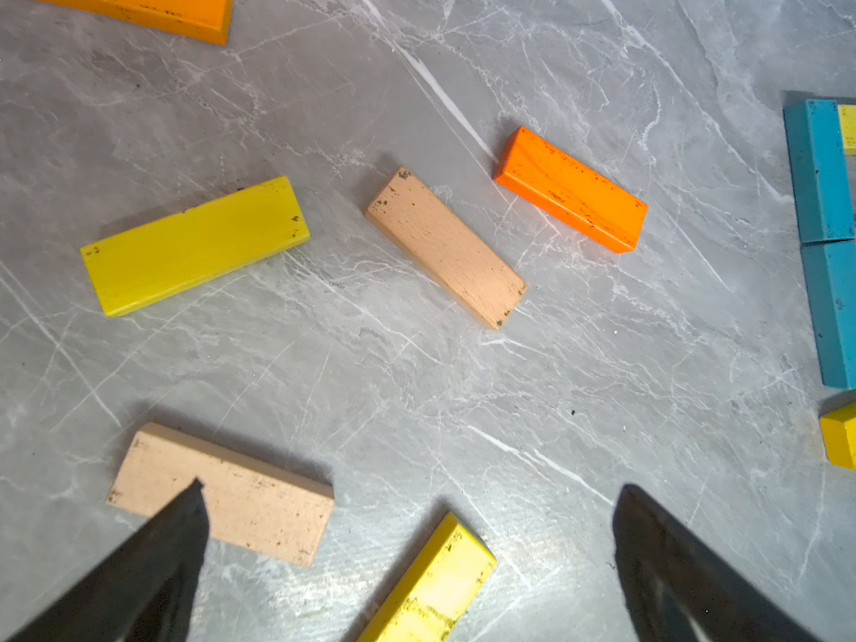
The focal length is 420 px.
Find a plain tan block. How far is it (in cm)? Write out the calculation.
Pixel: (267, 508)
Edge pixels: (124, 460), (323, 532)
Span in pixels = sqrt((323 - 124)**2 + (532 - 460)**2) = 212 px
Real span ~ 8.8 cm
Distance = focal length * real span / span in pixels = 420 * 8.8 / 212 = 17.4 cm
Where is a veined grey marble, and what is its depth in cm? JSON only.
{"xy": [31, 125], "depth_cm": 18.5}
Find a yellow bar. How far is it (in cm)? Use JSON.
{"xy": [163, 257], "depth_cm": 18.0}
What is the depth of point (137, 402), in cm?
18.6
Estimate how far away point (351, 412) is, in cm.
20.8
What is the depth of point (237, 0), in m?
0.21
